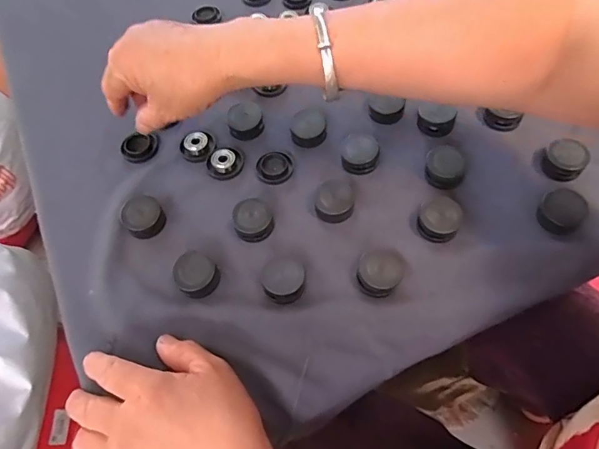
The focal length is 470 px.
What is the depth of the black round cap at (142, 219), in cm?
40.2
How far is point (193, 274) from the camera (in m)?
0.357
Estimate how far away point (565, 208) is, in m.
0.370
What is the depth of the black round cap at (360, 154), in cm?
41.9
